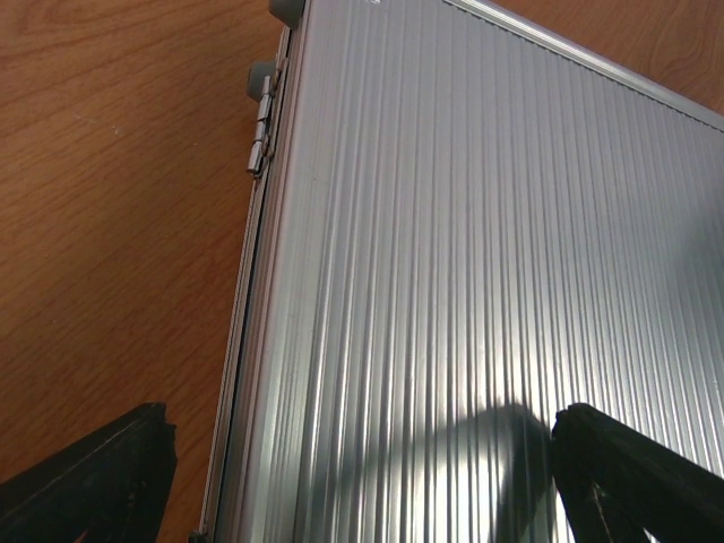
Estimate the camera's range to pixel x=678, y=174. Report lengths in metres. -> 0.142 m.
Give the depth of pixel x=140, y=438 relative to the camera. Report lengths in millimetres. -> 81 mm.
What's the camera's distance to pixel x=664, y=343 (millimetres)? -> 117 mm.
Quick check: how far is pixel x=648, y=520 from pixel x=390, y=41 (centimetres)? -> 11.0 cm.
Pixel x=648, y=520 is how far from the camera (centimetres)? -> 6.5 cm.
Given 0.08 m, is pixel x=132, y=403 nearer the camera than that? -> No.
